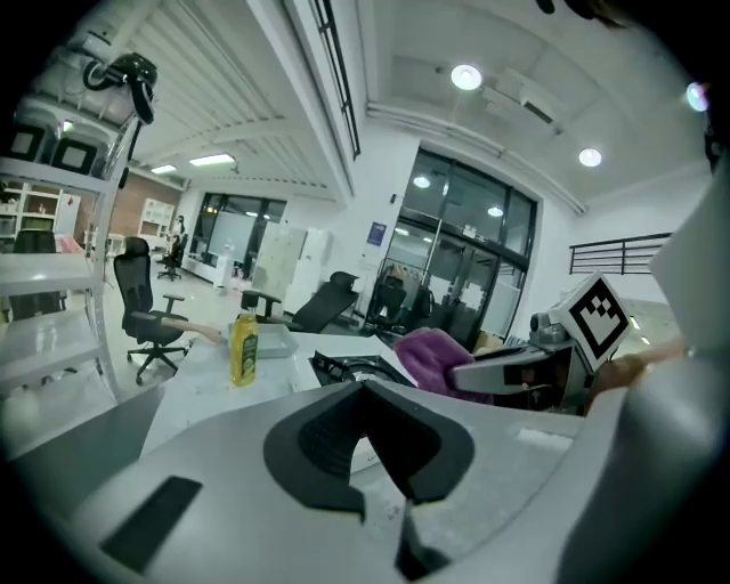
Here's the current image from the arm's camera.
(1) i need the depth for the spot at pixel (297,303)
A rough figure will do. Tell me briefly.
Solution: Approximately 10 ft.
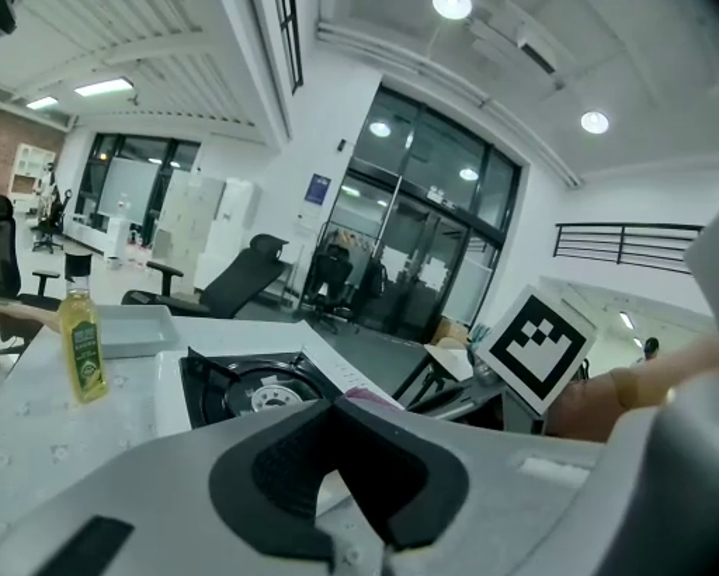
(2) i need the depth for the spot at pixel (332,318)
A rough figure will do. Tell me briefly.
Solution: Approximately 11 ft.
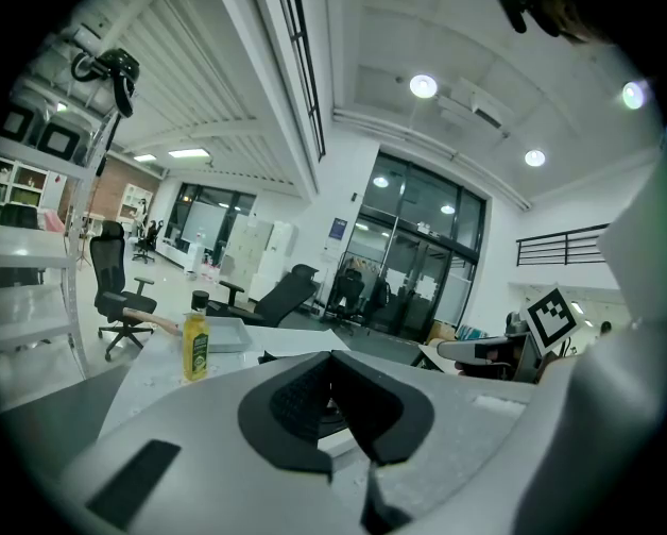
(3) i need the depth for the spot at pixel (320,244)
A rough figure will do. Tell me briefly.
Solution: Approximately 11 ft.
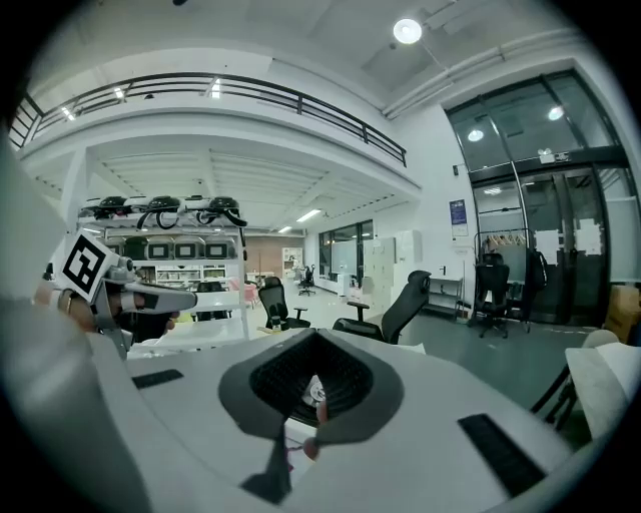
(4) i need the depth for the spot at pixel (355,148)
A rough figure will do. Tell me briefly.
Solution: Approximately 6 ft.
